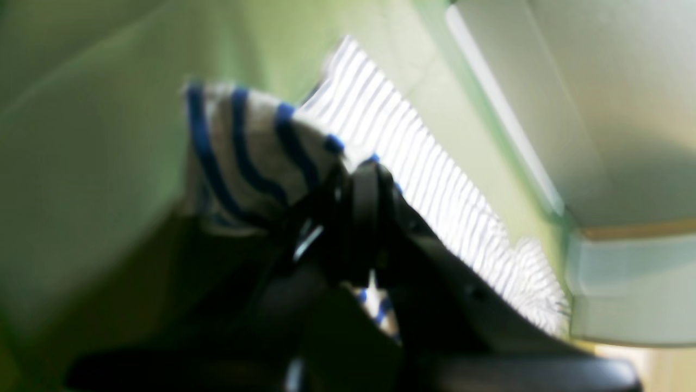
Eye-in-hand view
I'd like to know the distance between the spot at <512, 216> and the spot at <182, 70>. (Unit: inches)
21.3 inches
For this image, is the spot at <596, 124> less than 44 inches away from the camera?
yes
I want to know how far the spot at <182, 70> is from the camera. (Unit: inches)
10.0 inches
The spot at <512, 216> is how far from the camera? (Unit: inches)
21.2 inches
